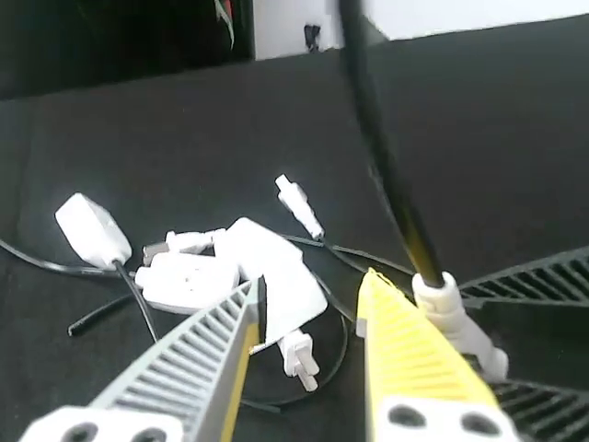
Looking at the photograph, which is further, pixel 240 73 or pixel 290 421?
pixel 240 73

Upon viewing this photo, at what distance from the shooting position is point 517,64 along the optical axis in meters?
0.46

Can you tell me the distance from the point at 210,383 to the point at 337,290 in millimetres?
192

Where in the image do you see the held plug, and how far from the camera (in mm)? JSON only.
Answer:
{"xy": [456, 318], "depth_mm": 105}

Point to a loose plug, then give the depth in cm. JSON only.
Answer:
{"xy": [298, 207], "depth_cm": 30.6}

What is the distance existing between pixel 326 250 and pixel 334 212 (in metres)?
0.04

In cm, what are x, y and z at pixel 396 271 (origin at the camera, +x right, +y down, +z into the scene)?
(7.5, 3.8, 28.2)

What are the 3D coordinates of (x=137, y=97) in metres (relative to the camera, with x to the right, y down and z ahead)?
(-0.146, -0.117, 0.418)

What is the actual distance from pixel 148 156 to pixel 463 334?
0.31 metres

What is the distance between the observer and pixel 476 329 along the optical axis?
0.357 ft

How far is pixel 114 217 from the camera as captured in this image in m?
0.31

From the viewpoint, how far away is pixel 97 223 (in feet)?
0.88

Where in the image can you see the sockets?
[267, 276]

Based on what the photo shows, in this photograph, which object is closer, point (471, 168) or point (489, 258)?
point (489, 258)

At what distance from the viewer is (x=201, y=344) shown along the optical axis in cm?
9.6

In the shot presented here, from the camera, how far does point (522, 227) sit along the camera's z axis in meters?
0.31

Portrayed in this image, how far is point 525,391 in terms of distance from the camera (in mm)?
98

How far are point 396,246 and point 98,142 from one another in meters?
0.27

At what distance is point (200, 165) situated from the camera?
352 millimetres

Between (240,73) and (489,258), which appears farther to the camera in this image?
(240,73)
